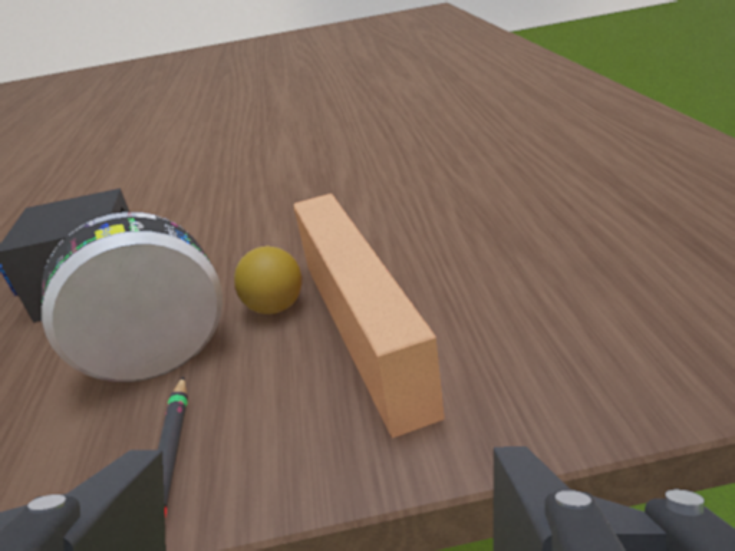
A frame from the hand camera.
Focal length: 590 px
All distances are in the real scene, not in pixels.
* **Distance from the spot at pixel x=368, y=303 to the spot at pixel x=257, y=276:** 90 mm
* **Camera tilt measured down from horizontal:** 32 deg
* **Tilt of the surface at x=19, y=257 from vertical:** 0 deg
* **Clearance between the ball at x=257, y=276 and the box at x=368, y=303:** 9 mm
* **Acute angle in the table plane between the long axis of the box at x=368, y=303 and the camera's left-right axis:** 72 deg
